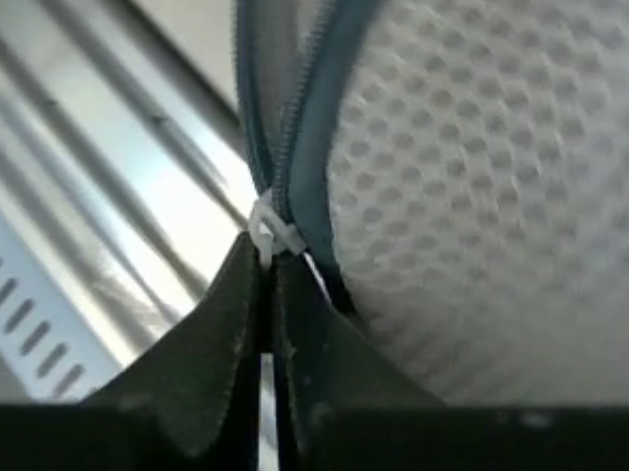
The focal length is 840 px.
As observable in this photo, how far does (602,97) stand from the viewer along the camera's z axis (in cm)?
10.7

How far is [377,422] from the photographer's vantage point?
3.5 centimetres

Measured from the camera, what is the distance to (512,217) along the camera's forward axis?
114 millimetres

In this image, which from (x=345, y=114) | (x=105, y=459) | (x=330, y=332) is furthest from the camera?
(x=345, y=114)

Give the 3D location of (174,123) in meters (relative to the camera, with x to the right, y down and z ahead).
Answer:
(-0.051, -0.041, 0.298)

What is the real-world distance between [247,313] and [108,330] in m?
0.219

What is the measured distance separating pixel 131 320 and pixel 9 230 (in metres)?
0.064

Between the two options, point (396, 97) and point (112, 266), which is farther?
point (112, 266)

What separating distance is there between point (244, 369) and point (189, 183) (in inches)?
8.43

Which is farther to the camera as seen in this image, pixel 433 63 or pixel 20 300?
pixel 20 300

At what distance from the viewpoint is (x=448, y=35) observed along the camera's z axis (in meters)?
0.115

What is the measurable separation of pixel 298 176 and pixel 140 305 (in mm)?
195

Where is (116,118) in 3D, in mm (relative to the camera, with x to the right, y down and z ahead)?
(-74, -43, 306)

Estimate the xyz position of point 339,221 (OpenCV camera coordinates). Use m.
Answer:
(0.004, -0.002, 0.125)

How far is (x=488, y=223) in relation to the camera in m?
0.116

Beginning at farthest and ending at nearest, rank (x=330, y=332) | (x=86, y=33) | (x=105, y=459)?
(x=86, y=33) → (x=330, y=332) → (x=105, y=459)

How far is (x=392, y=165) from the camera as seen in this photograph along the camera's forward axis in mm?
120

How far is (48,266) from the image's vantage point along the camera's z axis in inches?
12.61

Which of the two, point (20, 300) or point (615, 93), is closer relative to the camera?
point (615, 93)

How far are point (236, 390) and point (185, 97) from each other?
0.224 m

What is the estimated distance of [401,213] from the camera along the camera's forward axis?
12.1 cm

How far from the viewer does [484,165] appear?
0.115m
